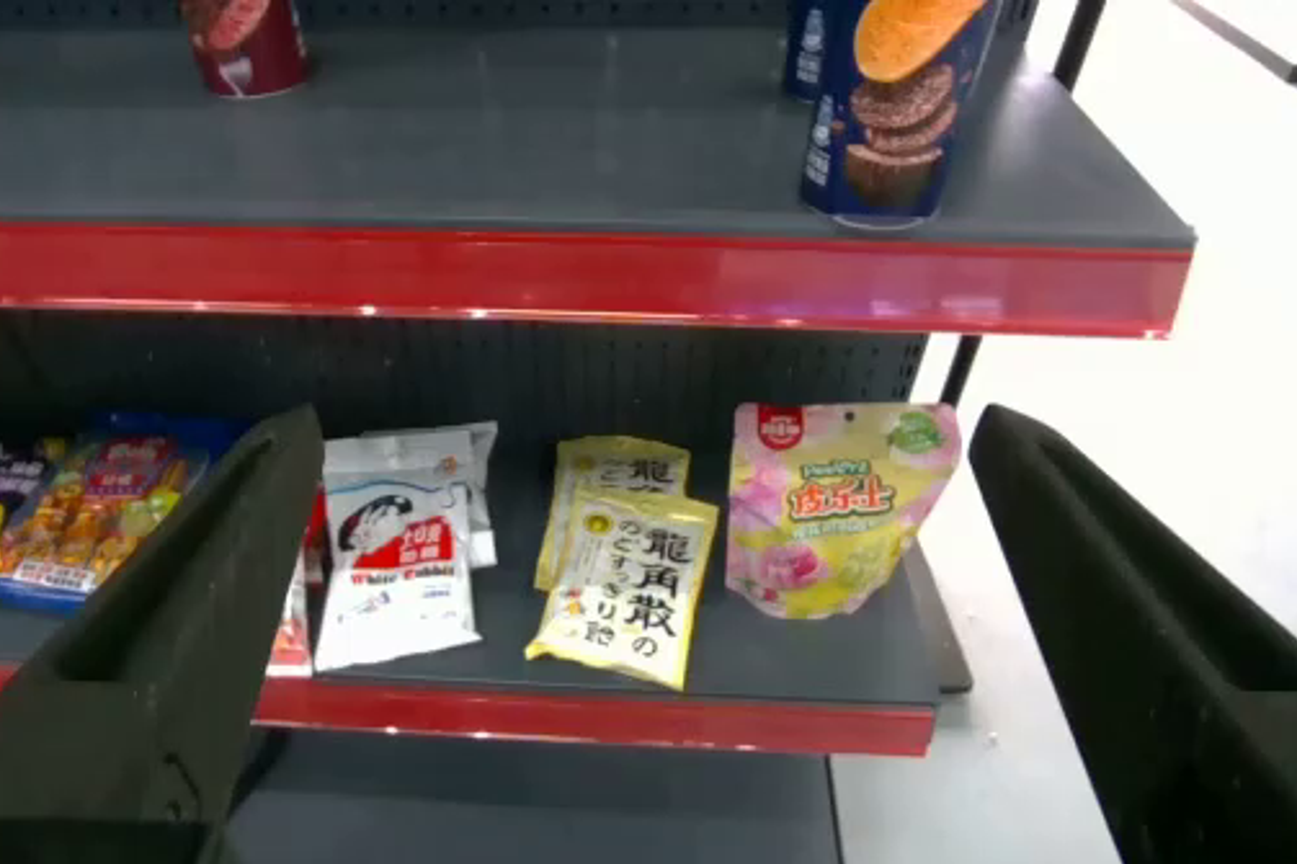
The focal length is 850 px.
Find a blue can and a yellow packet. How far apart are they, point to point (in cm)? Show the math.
Blue can: at (903, 42), depth ≈ 32.3 cm
Yellow packet: at (617, 622), depth ≈ 70.3 cm
Offset across the image ≈ 30.3 cm
Depth offset = 70.3 − 32.3 = 38.0 cm
Total distance = √(offset across the image² + depth offset²) = √(30.3² + 38.0²) = 48.6 cm
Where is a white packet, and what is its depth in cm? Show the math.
Pixel: (393, 478)
Edge pixels: (334, 552), (468, 547)
Size in the image = √((468 − 334)² + (552 − 547)²) = 134 px
Real size ≈ 11.5 cm
Depth = focal length × real size / size in the image = 850 × 11.5 / 134 = 72.9 cm
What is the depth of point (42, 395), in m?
0.89
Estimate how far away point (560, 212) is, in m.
0.38
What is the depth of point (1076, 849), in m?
1.07
